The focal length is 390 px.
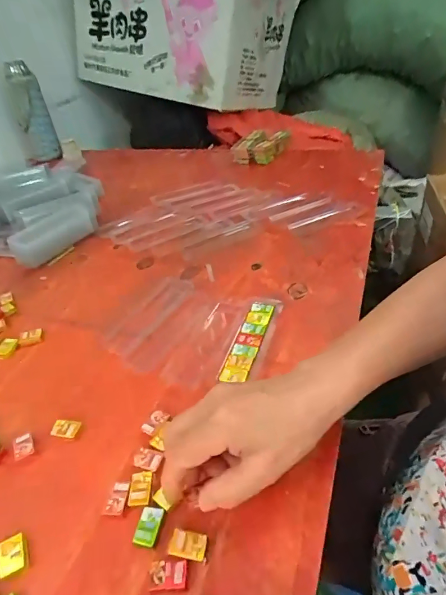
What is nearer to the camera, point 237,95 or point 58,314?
point 58,314

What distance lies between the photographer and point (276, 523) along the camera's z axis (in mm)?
286

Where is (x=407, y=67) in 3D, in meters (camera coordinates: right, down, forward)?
(0.556, -0.692, 1.172)

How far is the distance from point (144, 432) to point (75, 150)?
0.877 meters

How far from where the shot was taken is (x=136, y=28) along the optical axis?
987 millimetres

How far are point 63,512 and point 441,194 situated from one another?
77.0 cm

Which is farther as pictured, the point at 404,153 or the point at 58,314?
the point at 404,153

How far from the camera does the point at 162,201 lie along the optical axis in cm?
71.4

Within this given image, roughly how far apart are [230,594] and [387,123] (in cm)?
139.3

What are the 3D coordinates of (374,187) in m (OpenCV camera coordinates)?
(0.259, -0.188, 0.665)

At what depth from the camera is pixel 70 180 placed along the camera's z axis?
74.5 centimetres

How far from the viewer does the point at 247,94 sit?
104.9cm

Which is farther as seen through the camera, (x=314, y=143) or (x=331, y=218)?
(x=314, y=143)

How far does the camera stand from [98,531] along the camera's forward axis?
0.292m

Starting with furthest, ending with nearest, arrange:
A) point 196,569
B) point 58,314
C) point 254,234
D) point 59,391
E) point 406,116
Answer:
point 406,116 > point 254,234 > point 58,314 > point 59,391 > point 196,569

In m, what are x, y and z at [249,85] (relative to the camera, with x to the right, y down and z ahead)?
(0.069, -0.561, 1.030)

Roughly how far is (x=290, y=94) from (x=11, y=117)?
848 mm

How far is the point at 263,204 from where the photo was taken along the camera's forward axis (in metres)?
0.652

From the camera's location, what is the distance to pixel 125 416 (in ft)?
1.198

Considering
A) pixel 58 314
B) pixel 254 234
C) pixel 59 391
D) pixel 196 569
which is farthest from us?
pixel 254 234

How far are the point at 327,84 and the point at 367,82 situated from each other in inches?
5.01

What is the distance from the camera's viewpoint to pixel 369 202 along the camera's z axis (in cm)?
62.3

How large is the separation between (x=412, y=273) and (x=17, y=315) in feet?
2.756
